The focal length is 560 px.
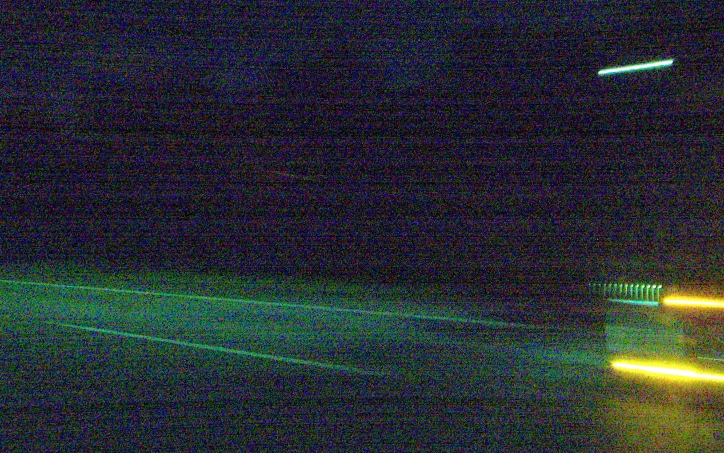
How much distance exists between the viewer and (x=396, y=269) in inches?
583

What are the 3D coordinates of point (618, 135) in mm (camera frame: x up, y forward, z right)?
(2654, 16417, 7746)

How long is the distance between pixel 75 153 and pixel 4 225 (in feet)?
19.1

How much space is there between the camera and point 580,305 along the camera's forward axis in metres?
11.4

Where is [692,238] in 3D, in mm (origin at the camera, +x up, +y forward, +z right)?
(-104, 4870, 2996)

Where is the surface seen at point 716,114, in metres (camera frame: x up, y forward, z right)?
(0.98, 4.86, 3.22)

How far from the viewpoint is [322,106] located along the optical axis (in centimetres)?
2557

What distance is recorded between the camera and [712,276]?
15.8ft

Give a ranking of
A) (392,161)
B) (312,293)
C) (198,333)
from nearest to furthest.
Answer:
1. (198,333)
2. (312,293)
3. (392,161)

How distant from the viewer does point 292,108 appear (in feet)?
89.4

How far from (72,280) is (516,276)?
14.2m

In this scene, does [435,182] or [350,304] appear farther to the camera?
[435,182]

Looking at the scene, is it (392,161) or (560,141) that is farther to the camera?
(392,161)

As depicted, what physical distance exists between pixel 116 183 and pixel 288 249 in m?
21.7

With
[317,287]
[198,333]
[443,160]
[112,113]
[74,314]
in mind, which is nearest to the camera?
[198,333]

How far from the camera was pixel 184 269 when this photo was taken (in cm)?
1962

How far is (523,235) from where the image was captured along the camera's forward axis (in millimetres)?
16348

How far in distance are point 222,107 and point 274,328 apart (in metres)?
24.3

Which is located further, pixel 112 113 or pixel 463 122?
pixel 112 113

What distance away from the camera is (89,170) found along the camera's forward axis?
120 ft

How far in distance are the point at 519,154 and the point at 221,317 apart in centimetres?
1037

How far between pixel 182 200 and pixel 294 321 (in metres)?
22.2

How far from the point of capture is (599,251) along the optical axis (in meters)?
14.6
